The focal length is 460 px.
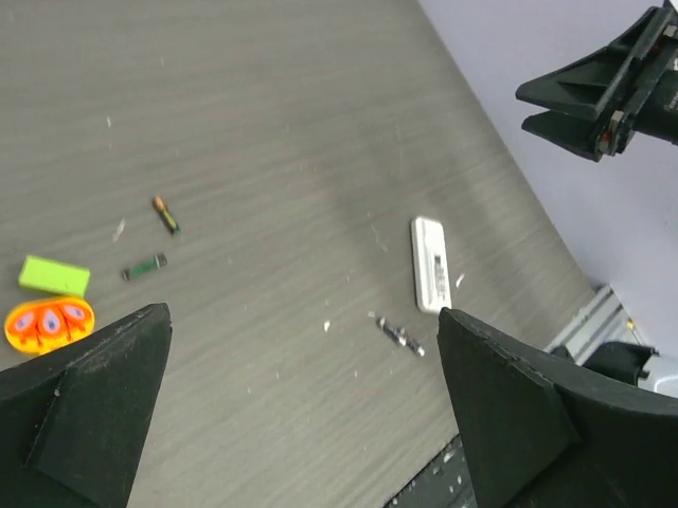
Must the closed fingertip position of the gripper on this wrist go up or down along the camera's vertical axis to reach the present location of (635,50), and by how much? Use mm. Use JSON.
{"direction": "up", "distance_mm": 190}

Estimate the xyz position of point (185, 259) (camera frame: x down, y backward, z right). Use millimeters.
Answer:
(6, -463, -158)

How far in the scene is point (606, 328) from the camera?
79.7 centimetres

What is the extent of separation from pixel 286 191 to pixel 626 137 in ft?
1.154

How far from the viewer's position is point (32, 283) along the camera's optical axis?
1.186 feet

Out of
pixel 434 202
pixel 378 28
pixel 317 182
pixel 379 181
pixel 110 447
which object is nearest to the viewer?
pixel 110 447

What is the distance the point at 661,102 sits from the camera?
40.7 cm

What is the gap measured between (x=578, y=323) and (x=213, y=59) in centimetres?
68.3

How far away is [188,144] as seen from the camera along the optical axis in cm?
51.0

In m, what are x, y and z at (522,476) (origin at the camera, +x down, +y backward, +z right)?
(0.044, -0.092, 0.036)

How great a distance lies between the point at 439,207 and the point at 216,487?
476 mm

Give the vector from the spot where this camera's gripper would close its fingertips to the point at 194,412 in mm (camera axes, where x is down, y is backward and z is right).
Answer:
(129, -268, -122)

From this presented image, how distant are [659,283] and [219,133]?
0.733 meters

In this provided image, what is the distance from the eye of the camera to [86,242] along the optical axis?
16.43 inches

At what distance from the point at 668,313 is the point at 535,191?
0.960 ft

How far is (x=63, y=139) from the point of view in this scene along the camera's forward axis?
43.9cm

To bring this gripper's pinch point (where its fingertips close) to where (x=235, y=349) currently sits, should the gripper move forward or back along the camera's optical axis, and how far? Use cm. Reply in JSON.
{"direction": "forward", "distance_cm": 30.8}

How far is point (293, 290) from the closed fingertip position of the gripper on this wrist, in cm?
36.9

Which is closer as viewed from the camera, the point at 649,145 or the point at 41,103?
the point at 41,103

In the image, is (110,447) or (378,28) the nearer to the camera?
(110,447)

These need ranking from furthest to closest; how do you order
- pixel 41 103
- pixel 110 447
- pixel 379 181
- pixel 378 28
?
pixel 378 28 > pixel 379 181 > pixel 41 103 > pixel 110 447

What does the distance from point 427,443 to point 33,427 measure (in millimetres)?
524

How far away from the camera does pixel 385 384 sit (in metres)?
0.534

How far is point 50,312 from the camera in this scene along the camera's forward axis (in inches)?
13.95

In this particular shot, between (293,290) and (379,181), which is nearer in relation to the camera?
(293,290)

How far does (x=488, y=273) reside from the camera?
2.281 ft

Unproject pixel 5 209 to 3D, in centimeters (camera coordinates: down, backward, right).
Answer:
(-4.1, -39.1, -30.1)
